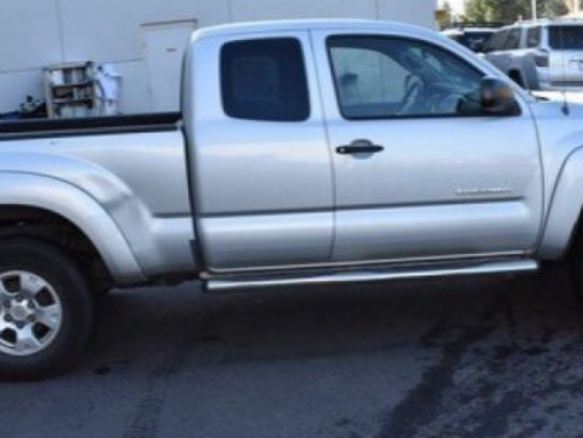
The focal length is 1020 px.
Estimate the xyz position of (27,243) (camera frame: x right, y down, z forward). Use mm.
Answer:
(-1545, 142, 5934)

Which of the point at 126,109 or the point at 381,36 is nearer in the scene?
the point at 381,36

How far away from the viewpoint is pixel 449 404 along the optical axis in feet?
17.5

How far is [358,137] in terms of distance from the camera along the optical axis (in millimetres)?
5957

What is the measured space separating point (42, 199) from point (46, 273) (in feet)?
1.48

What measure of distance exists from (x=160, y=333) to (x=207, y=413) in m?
1.60

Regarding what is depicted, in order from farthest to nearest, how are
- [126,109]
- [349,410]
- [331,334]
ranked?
1. [126,109]
2. [331,334]
3. [349,410]

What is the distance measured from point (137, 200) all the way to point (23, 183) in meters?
0.65

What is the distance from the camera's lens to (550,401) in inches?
209

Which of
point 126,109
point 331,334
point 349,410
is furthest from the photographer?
point 126,109

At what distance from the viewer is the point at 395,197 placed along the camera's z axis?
237 inches

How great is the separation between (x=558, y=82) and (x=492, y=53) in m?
3.83

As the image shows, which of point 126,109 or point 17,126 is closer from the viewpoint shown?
point 17,126

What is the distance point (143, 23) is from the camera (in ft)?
67.9

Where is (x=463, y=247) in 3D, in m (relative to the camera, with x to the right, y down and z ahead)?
(1.03, 0.17, 6.12)

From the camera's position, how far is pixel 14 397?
5.79 meters

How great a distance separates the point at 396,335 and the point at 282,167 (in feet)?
4.57

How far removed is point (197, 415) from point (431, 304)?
2335 millimetres

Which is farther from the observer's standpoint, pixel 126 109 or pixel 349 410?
pixel 126 109

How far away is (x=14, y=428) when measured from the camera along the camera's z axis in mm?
5317

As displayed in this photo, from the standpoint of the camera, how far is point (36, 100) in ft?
67.5

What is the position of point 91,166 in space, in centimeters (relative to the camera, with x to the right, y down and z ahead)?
(-115, -30, 583)

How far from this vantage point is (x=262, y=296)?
771 centimetres
